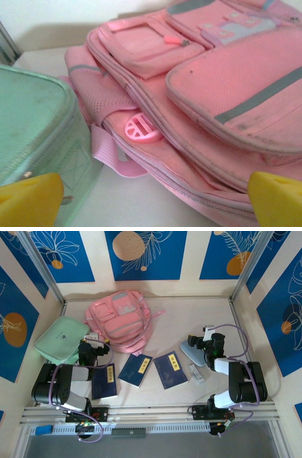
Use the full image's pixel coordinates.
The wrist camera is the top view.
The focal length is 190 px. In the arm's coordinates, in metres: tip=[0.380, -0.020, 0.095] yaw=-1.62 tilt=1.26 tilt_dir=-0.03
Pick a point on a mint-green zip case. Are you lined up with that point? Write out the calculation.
Mint-green zip case: pixel (33, 128)
Going straight down, the gripper lands at: (156, 196)
Error right in the image: about -0.078 m
Error up in the image: about 0.035 m
Image right, in the arm's axes = (cos(yaw), sin(yaw)) = (cos(-1.62), sin(-1.62)) = (-0.049, -0.999)
Image up, in the arm's axes = (-sin(yaw), cos(yaw)) = (0.999, -0.049)
Move = error right * image right + error up * image up = -0.078 * (-0.049, -0.999) + 0.035 * (0.999, -0.049) = (0.039, 0.076) m
Goal = tip + move = (0.380, -0.020) + (0.039, 0.076) = (0.419, 0.056) m
Distance to move = sqrt(0.039^2 + 0.076^2) = 0.085 m
Lined up (within 0.02 m)? 0.085 >= 0.02, so no
